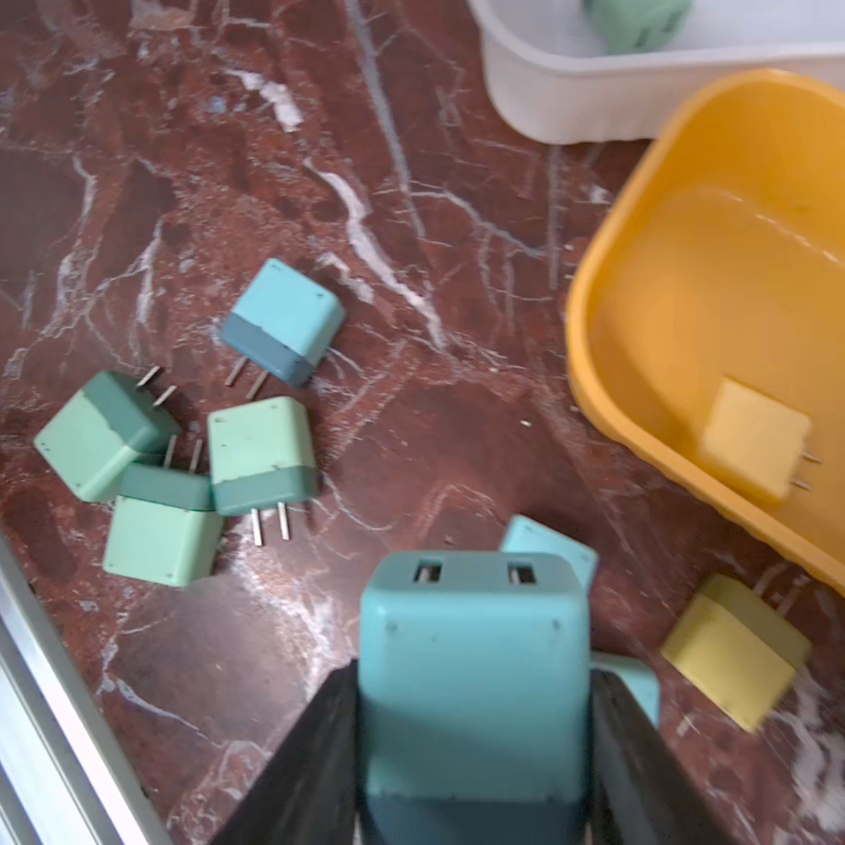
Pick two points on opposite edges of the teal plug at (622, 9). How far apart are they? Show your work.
Actual span ≈ 5.5 cm
Endpoints: (584, 9), (690, 9)
Apparent span = 690 - 584 = 106 px
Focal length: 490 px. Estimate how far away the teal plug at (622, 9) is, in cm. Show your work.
Distance = focal length × actual span / apparent span = 490 × 5.5 / 106 = 25.4 cm
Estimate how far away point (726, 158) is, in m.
0.241
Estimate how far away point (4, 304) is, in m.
0.264
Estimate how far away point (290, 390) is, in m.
0.255
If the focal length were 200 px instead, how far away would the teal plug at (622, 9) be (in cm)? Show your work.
Distance = focal length × actual span / apparent span = 200 × 5.5 / 106 = 10.4 cm
